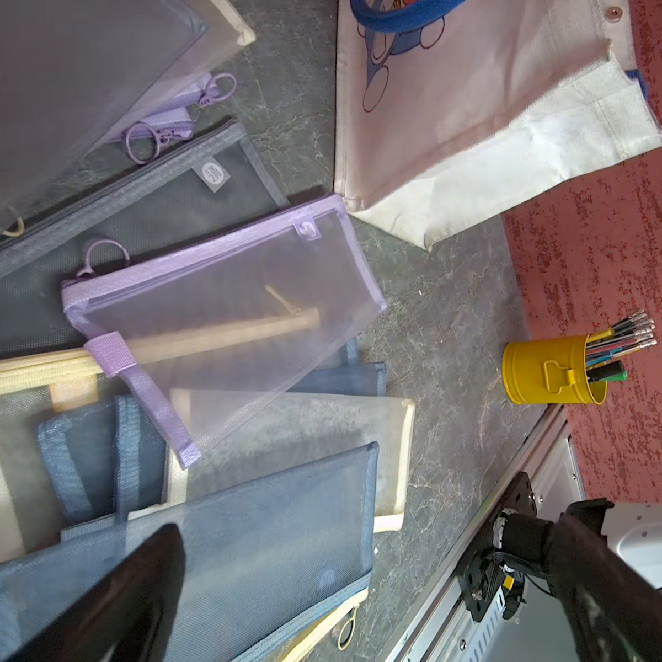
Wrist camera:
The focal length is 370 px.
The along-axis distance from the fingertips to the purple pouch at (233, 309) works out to one hundred eighty-four millimetres.
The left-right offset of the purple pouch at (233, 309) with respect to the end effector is ninety-nine millimetres left.
